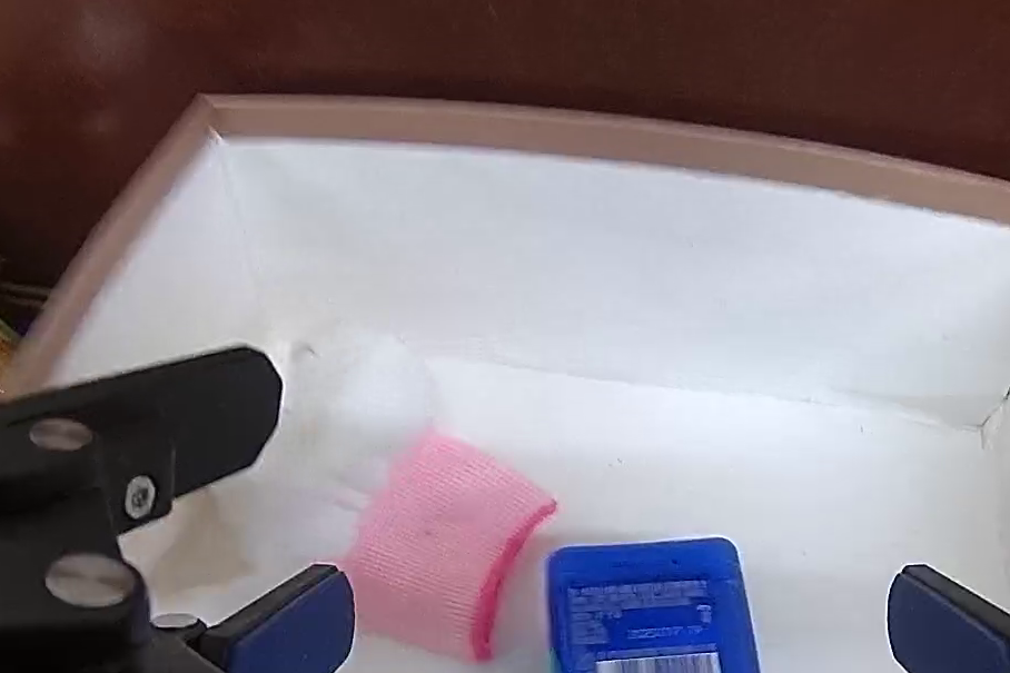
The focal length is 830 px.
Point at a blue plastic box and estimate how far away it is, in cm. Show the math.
Location: (655, 647)
Edge pixels: (554, 664), (756, 652)
Size in the image = √((756 − 554)² + (664 − 652)²) = 202 px
Real size ≈ 5.2 cm
Depth = focal length × real size ÷ size in the image = 830 × 5.2 ÷ 202 = 21.4 cm
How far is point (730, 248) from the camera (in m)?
0.284
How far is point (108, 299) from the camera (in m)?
0.195
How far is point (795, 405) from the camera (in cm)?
32.9
